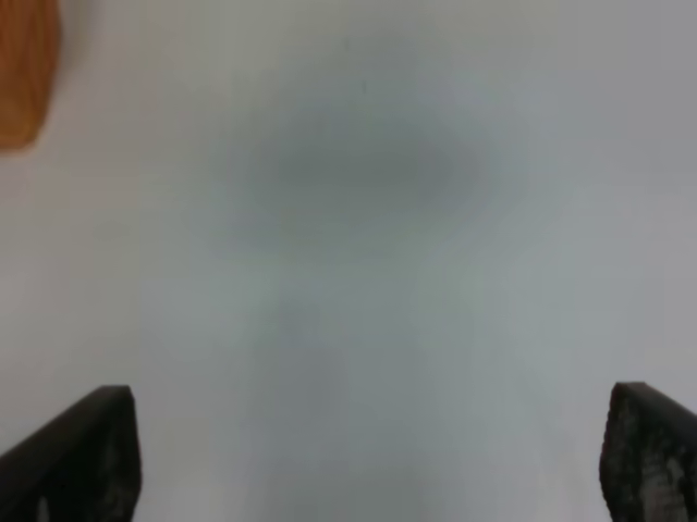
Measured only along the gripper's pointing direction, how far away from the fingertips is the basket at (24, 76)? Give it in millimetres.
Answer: I'd say 317 mm.
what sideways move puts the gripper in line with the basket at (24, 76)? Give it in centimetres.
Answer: My estimate is 19.9 cm left.
